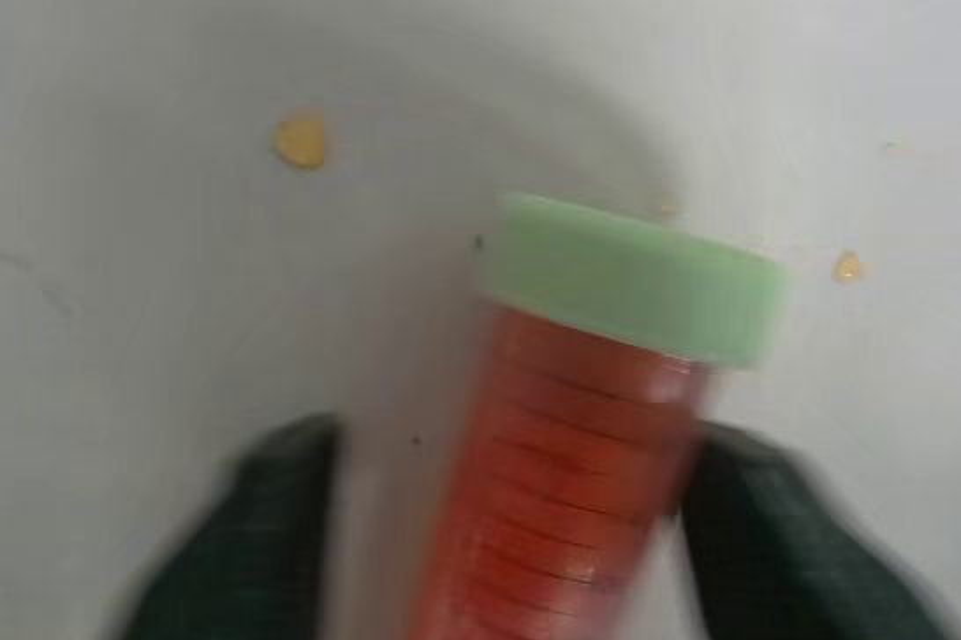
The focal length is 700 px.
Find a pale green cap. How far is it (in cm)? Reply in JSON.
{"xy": [634, 276], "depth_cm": 7.7}
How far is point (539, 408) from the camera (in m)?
0.082
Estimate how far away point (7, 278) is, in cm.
9.6
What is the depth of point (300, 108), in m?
0.093
